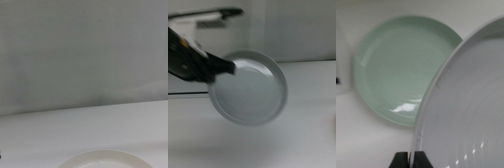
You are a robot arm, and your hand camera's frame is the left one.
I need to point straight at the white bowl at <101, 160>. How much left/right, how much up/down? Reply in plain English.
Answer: Needs 1.5 in to the right and 7.6 in down to point at the white bowl at <101, 160>.
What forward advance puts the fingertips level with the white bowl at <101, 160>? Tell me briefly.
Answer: 8.6 in along the approach axis.
